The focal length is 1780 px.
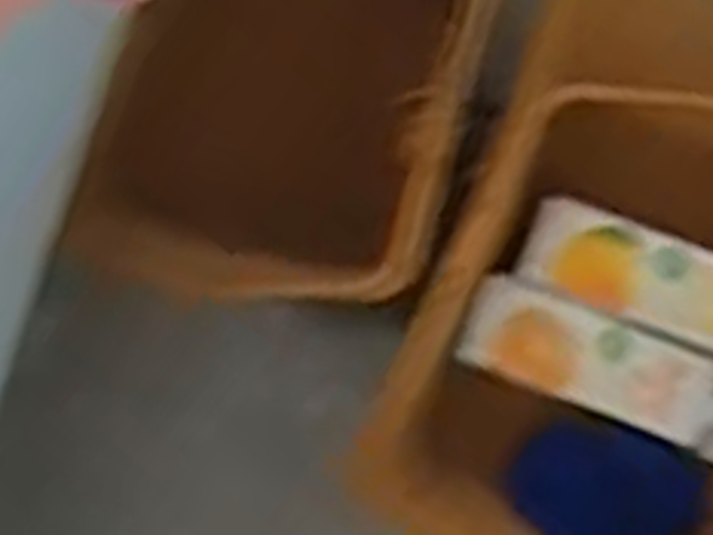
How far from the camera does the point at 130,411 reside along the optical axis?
1.48 metres

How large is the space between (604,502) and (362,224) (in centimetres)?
29.7

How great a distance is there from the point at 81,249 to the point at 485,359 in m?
0.34

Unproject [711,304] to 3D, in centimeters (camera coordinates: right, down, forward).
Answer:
(28.2, 2.9, 140.4)

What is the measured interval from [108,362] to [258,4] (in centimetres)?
31.9

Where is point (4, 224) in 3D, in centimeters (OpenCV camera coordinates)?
(-21.0, -2.6, 107.7)

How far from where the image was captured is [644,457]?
4.684ft

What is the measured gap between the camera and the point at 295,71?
4.638 feet

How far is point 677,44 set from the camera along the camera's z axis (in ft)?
4.49

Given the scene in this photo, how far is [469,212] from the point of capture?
1.28 metres

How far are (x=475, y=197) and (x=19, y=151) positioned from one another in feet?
1.19

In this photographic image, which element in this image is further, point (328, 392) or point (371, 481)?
point (328, 392)

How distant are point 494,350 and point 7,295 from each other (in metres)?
0.46

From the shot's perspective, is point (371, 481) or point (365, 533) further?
point (365, 533)

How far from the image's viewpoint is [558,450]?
1.45 m

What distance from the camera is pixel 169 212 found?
1.45 meters

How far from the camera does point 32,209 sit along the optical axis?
110.2cm

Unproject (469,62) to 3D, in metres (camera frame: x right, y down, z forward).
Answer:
(0.082, -0.149, 1.289)

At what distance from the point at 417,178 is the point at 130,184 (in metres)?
0.27

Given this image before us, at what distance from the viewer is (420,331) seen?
1310 millimetres

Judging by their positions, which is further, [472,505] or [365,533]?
[365,533]
